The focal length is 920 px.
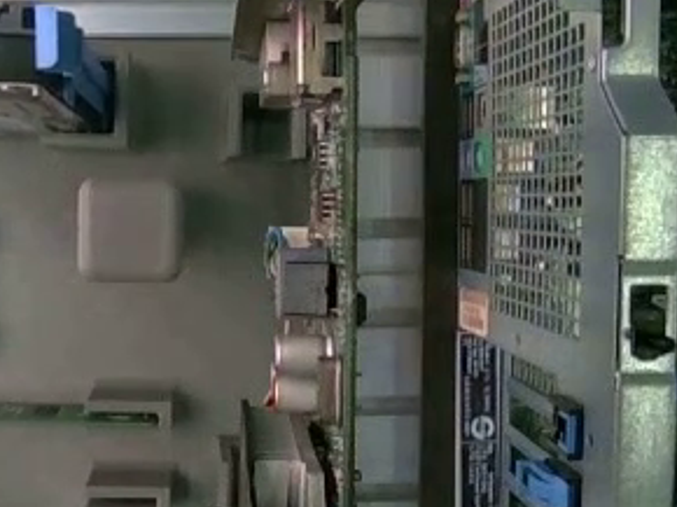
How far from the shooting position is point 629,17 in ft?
0.861

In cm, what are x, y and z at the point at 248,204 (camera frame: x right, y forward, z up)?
(-3.9, 39.8, 2.1)

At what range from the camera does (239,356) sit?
0.400 m

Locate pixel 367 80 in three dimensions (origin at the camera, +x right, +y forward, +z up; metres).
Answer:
(0.012, 0.408, 0.076)

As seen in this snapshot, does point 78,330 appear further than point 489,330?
Yes

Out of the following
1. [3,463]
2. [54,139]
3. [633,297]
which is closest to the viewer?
[633,297]

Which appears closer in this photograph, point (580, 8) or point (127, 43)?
point (580, 8)

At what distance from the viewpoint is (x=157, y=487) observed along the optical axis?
37.4cm

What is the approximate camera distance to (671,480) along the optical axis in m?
0.254

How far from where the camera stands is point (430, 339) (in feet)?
1.321

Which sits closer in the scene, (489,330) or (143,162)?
(489,330)

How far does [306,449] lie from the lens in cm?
14.0

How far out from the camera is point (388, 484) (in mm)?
417

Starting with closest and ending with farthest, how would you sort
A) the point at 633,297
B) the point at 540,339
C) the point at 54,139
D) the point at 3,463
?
the point at 633,297
the point at 540,339
the point at 54,139
the point at 3,463

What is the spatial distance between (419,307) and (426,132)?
77 mm

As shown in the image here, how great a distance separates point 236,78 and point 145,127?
0.146 ft

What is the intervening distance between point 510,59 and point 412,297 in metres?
0.122

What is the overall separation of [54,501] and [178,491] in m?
0.054

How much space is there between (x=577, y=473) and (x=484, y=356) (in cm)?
12.9

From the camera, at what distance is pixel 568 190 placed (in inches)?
11.22

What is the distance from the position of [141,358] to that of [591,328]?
0.667ft

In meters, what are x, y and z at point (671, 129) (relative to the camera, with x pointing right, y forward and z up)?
(0.086, 0.250, 0.032)

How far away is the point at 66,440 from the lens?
1.267ft
